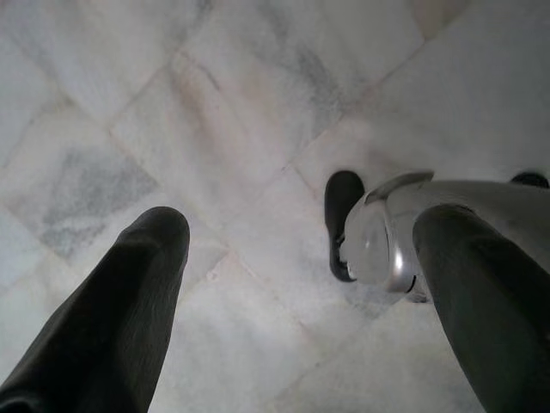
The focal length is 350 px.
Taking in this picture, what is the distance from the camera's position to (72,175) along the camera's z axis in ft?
2.038

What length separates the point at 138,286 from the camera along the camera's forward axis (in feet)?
0.217

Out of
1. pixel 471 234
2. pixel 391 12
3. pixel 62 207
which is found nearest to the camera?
pixel 471 234

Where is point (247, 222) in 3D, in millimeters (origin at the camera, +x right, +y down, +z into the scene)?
(-51, 28, 615)

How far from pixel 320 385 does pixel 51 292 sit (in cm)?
53.2

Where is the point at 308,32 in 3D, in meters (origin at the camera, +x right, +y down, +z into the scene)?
(0.052, -0.283, 0.564)

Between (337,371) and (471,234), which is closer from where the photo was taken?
(471,234)

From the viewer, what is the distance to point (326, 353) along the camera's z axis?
635mm

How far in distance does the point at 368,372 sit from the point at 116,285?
0.670 metres

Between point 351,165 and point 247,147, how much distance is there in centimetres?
18.1

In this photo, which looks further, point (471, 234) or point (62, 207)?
point (62, 207)

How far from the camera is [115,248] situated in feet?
0.245

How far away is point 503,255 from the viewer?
0.233 ft

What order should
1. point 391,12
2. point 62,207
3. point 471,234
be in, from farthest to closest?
point 62,207, point 391,12, point 471,234

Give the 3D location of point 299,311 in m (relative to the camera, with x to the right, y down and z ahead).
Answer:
(0.042, 0.190, 0.629)

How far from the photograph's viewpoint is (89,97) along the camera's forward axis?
23.62 inches

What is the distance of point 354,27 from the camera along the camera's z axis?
0.557 m

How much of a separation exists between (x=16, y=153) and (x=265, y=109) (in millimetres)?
452

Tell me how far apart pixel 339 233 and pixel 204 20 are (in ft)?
1.368

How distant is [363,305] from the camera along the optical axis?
2.034 feet

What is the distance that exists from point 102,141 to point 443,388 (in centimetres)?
75.3

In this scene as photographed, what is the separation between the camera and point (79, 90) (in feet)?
1.966
